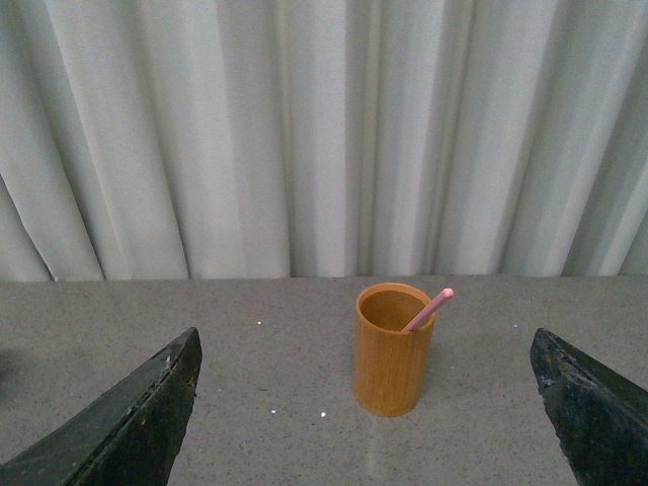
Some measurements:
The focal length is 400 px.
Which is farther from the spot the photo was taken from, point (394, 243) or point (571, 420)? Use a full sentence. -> Comparing point (394, 243) with point (571, 420), the object at greater depth is point (394, 243).
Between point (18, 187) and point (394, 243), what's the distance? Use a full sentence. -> distance from point (18, 187) to point (394, 243) is roughly 565mm
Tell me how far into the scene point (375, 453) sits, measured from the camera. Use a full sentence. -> From the lens, point (375, 453) is about 413mm away.
